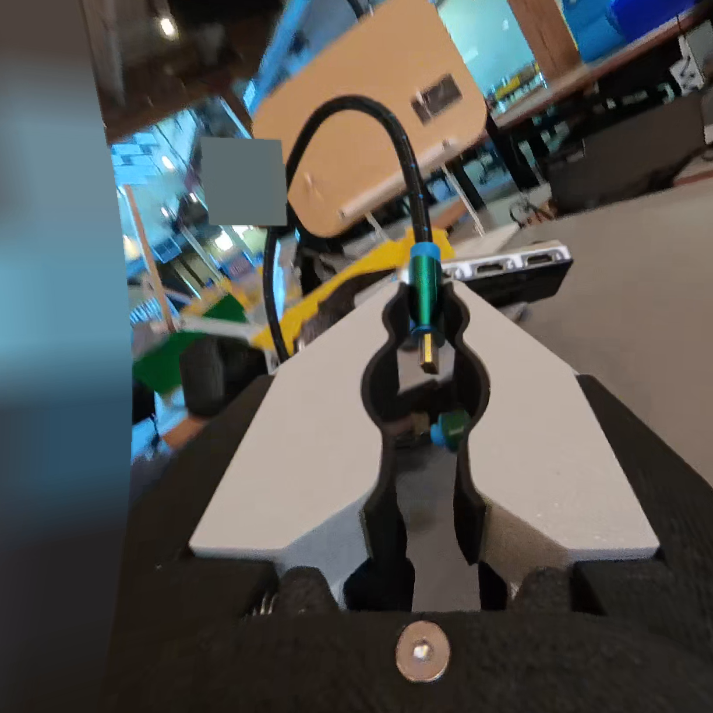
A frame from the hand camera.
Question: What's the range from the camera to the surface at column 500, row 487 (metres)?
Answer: approx. 0.071 m

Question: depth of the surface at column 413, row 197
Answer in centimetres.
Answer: approx. 15.1 cm

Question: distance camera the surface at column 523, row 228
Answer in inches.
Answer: approx. 26.7 in

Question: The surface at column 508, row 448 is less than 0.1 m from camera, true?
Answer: yes

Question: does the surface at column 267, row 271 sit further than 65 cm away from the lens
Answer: no

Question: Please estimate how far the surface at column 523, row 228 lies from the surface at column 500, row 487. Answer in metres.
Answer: approx. 0.688 m

